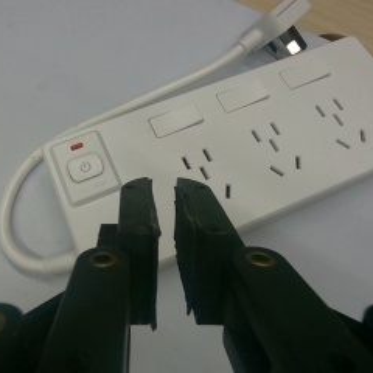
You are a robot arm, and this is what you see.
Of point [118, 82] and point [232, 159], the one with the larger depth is point [118, 82].
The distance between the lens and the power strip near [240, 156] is eight inches.
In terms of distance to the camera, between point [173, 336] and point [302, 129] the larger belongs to point [302, 129].
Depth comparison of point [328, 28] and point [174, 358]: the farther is point [328, 28].
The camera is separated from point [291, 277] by three inches.
